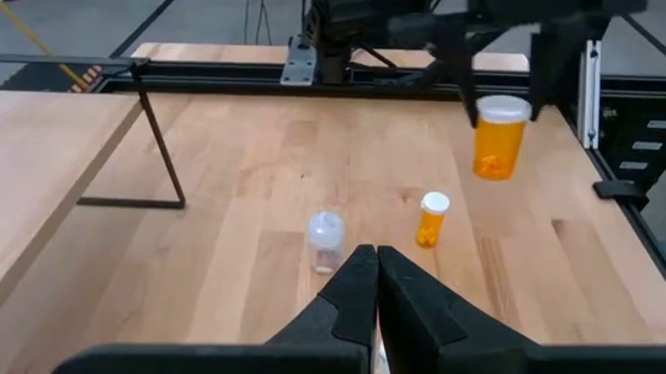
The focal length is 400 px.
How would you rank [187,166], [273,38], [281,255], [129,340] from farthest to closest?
1. [273,38]
2. [187,166]
3. [281,255]
4. [129,340]

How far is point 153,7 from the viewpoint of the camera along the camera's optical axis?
10.123 ft

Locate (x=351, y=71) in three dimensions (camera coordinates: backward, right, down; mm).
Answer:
(-652, 30, -186)

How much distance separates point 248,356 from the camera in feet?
0.114

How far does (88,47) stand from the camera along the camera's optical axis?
2.604m

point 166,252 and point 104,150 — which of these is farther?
point 166,252

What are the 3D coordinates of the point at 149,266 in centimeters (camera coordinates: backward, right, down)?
(-40.6, -18.8, 8.1)

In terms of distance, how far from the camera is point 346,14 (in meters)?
0.561

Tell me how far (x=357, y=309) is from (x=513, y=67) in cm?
75.1

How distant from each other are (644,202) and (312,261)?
0.410m

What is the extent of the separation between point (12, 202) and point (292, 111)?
0.396m

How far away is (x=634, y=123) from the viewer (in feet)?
2.076

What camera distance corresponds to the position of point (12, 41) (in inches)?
104.79

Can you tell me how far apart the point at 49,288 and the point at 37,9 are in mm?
3595

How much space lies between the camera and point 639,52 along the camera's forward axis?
252.6 cm

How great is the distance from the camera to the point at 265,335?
1.150 ft

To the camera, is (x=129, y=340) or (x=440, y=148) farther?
(x=440, y=148)

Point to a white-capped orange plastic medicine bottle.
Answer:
(500, 139)
